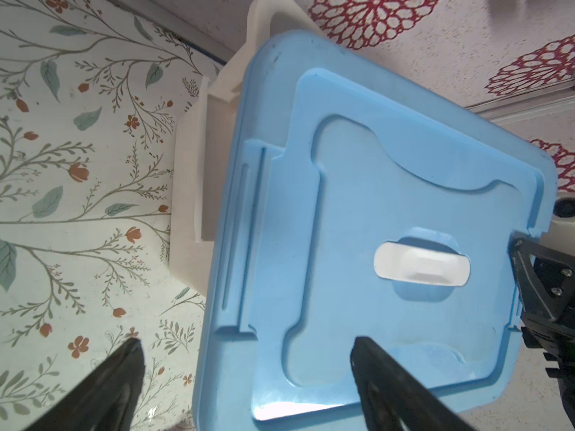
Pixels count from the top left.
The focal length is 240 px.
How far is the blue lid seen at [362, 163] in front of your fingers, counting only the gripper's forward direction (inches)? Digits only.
3.4
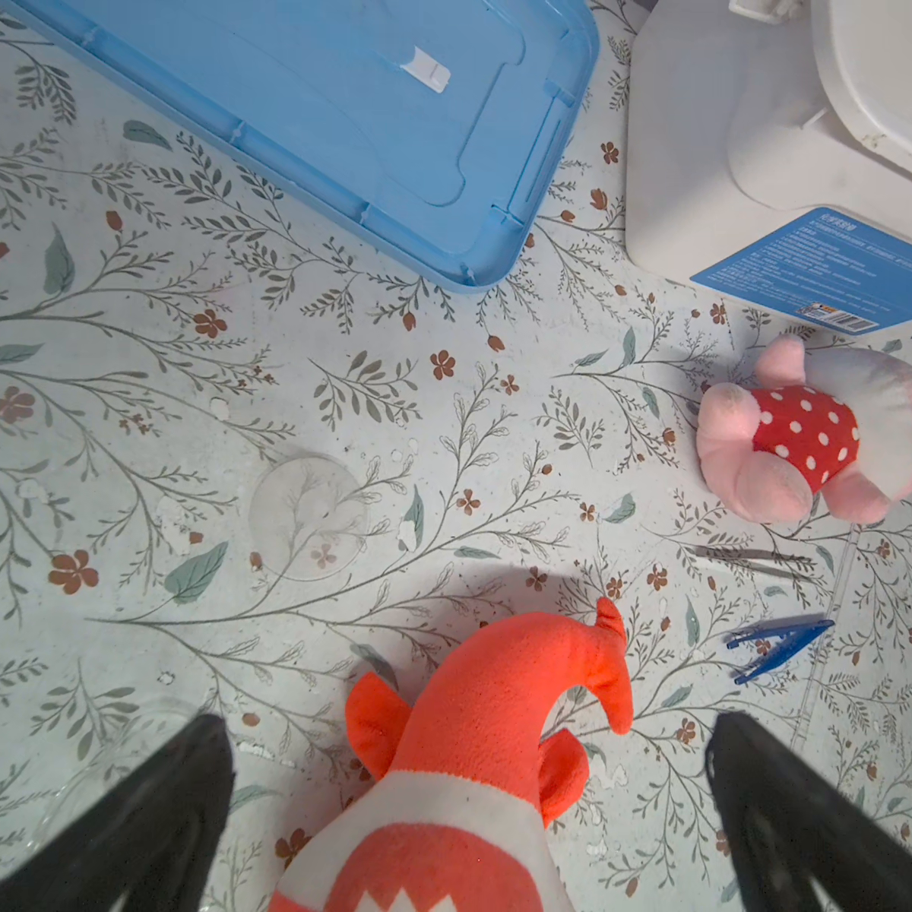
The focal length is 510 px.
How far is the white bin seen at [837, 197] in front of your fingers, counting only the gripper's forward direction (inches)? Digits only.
9.2
